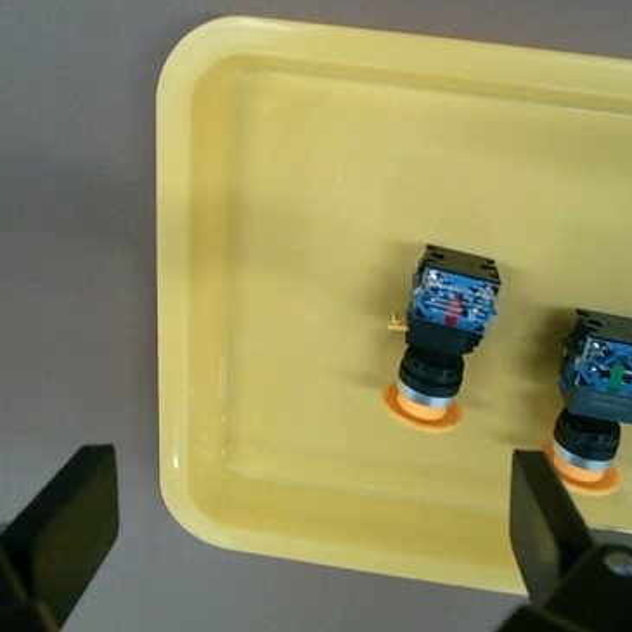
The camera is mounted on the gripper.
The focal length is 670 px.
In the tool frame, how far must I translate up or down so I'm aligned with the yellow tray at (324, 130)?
8.3 centimeters up
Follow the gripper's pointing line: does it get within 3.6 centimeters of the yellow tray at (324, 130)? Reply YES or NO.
NO
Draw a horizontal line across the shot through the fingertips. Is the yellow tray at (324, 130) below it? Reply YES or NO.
NO
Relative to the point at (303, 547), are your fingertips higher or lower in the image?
higher
